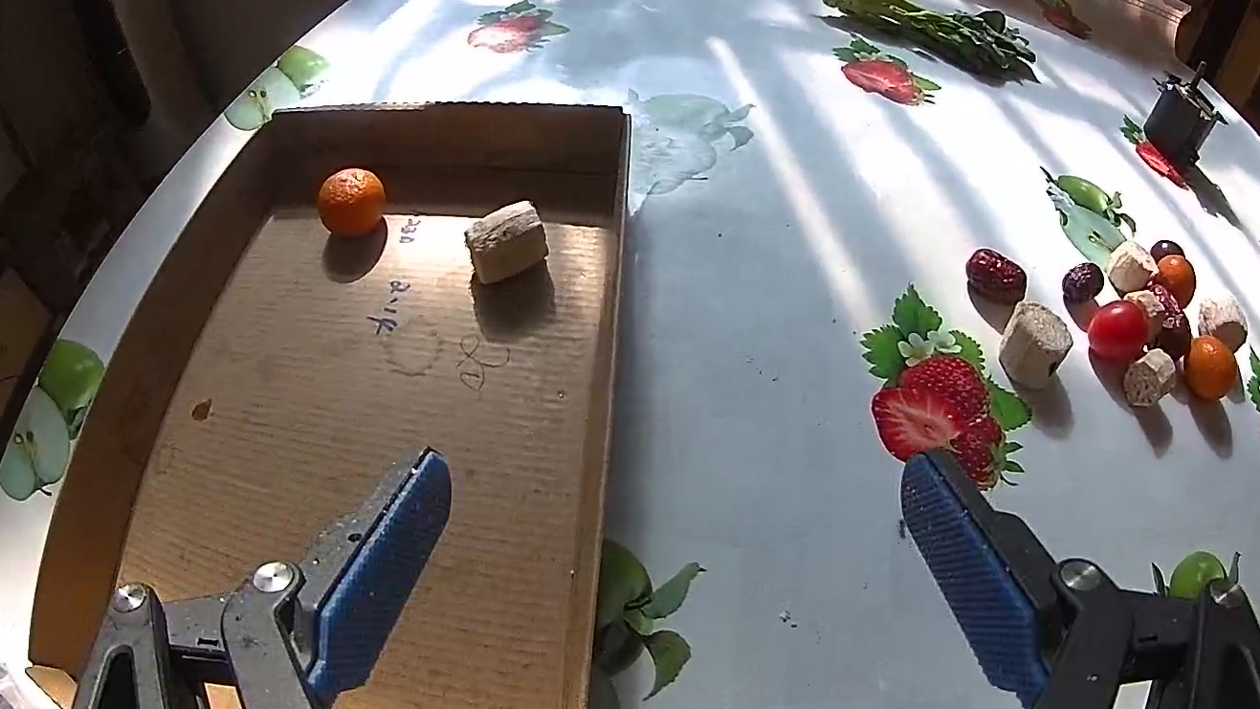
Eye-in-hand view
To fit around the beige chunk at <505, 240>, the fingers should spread 0.031 meters.
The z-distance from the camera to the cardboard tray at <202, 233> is 0.214 meters.
